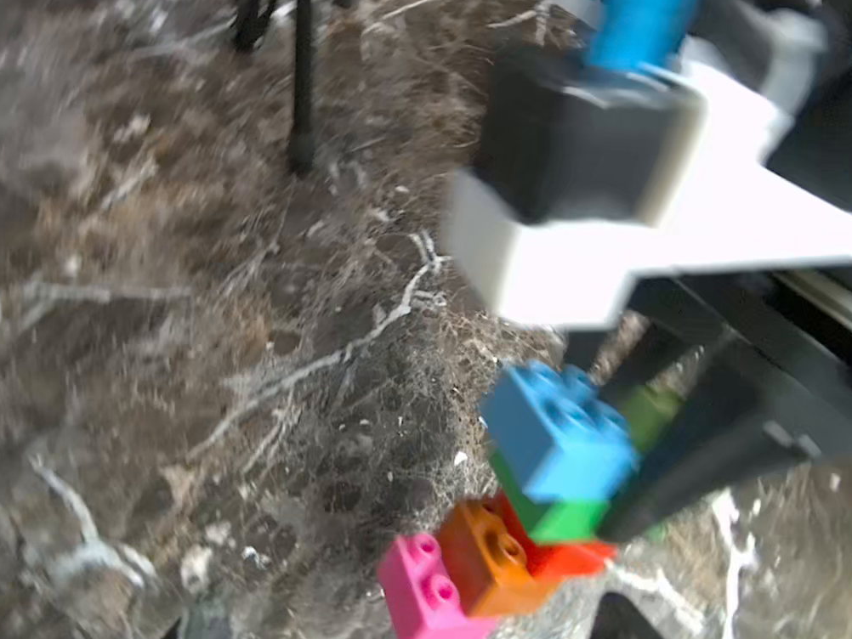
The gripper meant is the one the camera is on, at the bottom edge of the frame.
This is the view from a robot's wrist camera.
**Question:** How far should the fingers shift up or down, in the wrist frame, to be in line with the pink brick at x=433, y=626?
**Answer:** 8.5 centimeters down

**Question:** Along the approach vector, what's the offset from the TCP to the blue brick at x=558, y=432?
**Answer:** 6.0 centimeters

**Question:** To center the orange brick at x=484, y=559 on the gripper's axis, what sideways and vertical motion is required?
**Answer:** 2.8 centimeters right, 7.0 centimeters down

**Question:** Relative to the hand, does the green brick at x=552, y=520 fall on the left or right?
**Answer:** Right

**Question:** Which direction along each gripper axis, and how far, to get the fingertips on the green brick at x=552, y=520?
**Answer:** 4.5 centimeters right, 4.4 centimeters down, 6.1 centimeters forward

